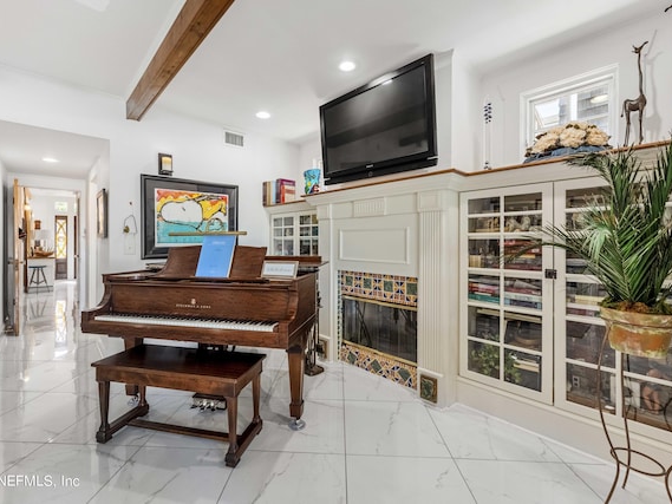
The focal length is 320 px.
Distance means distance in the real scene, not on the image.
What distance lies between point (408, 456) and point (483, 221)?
1629mm

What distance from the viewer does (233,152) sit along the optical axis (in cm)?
390

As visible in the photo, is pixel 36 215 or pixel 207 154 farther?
pixel 36 215

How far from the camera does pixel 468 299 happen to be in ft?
7.90

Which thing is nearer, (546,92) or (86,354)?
(546,92)

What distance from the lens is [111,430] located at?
1.90 meters

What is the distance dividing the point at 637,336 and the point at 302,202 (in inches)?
119

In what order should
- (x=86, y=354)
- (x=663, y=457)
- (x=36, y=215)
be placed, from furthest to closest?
(x=36, y=215), (x=86, y=354), (x=663, y=457)

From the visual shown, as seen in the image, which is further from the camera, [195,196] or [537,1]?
[195,196]

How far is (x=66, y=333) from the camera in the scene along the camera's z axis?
13.2 ft

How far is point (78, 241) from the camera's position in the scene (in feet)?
18.5

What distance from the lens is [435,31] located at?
2150mm

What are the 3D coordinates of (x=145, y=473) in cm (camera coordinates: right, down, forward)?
(-100, 116, 163)

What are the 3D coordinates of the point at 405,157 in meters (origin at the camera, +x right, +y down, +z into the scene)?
(0.55, -0.75, 2.53)

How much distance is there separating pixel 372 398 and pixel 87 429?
1954 mm

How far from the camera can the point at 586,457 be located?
187cm

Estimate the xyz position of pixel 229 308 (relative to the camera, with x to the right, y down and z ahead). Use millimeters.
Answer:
(-687, 364, 2028)

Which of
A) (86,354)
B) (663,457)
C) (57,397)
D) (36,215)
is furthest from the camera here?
(36,215)

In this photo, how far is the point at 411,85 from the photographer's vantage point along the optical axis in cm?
245

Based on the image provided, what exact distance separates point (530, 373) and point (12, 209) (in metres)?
6.23

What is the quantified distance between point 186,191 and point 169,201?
212 millimetres

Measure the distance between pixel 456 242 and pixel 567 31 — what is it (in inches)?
61.2

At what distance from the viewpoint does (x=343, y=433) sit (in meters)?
2.04
